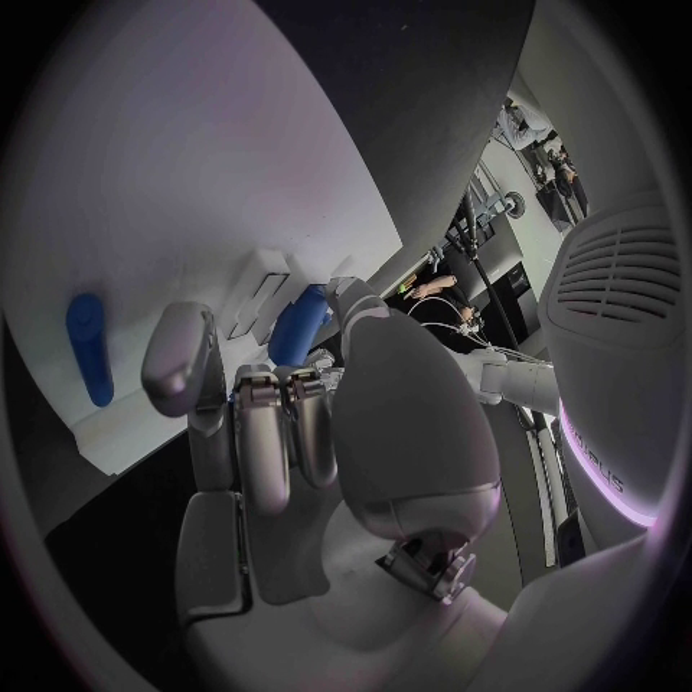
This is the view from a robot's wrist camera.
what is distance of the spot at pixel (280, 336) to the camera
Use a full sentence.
From the lens, the spot at pixel (280, 336) is about 13.6 centimeters away.

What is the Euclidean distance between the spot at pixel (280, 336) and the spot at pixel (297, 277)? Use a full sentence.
As the crow flies, the spot at pixel (280, 336) to the spot at pixel (297, 277) is 3.8 centimeters.

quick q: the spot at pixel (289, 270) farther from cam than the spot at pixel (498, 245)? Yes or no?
No.

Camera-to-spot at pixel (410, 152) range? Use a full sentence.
In this image, the depth of the spot at pixel (410, 152) is roughly 10.5 centimeters.

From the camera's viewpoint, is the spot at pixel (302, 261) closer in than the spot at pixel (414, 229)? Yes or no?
Yes.

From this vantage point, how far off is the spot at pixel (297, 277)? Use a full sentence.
The image puts the spot at pixel (297, 277) at a depth of 11.9 centimeters.

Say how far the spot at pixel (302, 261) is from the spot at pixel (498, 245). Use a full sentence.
The distance separating the spot at pixel (302, 261) and the spot at pixel (498, 245) is roughly 161.6 centimeters.

